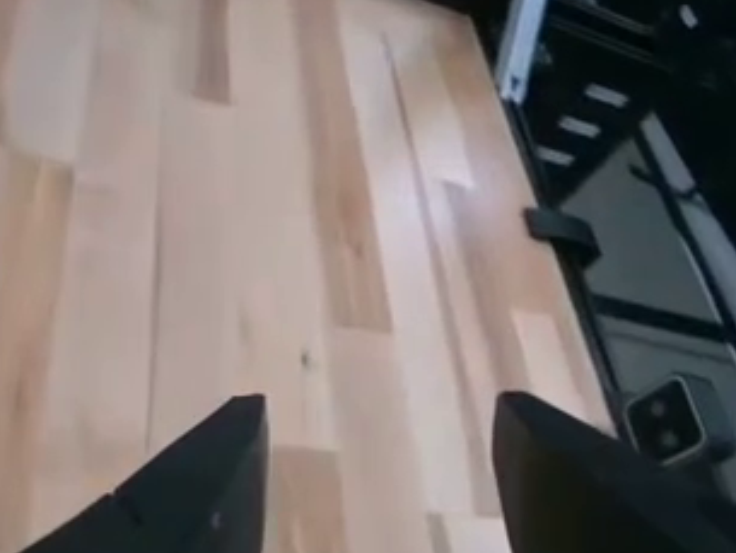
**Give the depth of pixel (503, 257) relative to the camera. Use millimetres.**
533 mm

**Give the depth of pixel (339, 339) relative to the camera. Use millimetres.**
418 mm

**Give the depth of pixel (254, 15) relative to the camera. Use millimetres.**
573 mm

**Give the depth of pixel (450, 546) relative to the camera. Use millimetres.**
370 mm

